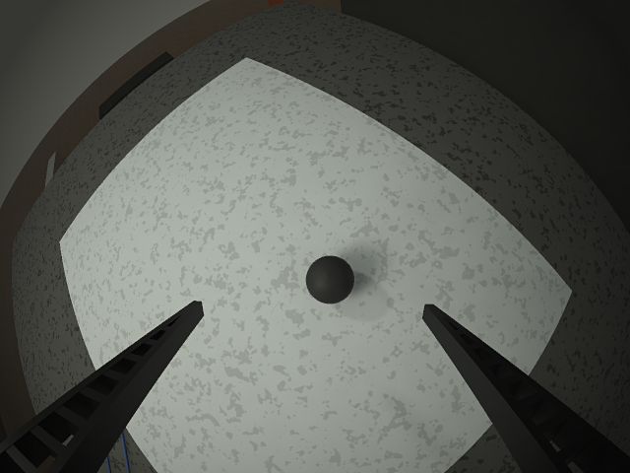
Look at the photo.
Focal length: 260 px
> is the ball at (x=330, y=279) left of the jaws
No.
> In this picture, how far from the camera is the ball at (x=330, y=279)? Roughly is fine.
0.17 m.
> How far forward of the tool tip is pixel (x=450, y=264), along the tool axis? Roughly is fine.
0.08 m.
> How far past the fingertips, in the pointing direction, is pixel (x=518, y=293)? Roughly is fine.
0.05 m.
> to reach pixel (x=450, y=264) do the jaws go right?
Yes.
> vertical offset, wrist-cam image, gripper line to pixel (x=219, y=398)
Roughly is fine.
Down: 0.11 m.
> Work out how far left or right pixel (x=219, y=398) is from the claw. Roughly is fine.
Left: 0.08 m.
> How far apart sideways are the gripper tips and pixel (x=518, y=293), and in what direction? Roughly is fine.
Right: 0.18 m.
